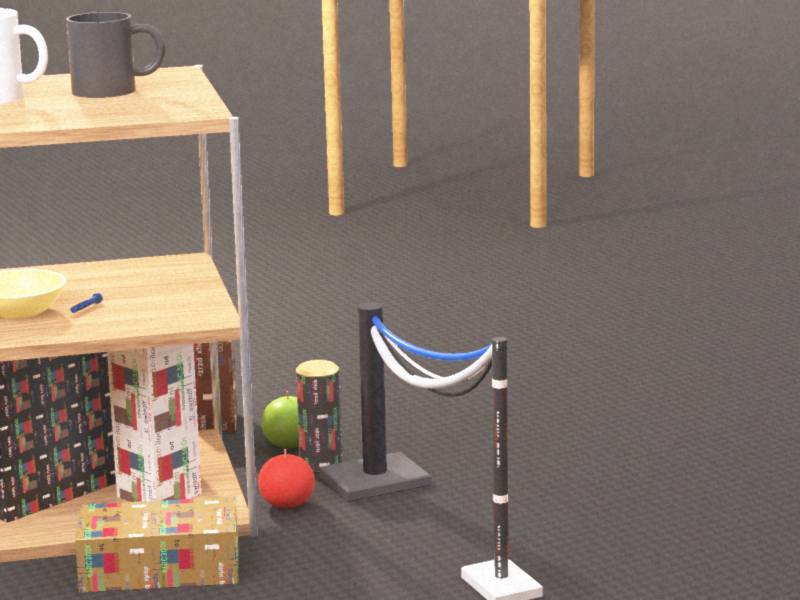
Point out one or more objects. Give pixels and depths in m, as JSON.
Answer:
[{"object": "box", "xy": [155, 423], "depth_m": 2.384}]

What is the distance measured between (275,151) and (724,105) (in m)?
1.040

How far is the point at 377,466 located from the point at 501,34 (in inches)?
123.46

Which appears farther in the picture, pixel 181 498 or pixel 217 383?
pixel 217 383

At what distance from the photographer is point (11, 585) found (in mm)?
2265

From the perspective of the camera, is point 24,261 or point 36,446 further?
point 24,261

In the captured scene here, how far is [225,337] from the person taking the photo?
230.4cm

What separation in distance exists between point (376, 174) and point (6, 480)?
5.782ft

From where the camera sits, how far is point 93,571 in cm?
223.7

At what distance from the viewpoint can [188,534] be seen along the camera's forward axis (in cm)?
223.3

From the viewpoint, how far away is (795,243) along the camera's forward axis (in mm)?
3494

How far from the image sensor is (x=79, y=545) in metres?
2.226

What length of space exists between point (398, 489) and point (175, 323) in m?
0.365

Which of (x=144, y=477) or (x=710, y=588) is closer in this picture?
(x=710, y=588)

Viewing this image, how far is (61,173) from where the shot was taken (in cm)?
410.1

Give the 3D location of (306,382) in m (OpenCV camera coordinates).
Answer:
(-0.115, 0.101, 2.519)

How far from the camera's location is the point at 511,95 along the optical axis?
472.5 cm

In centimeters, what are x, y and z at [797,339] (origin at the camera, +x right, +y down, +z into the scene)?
(58.3, 5.8, 300.8)
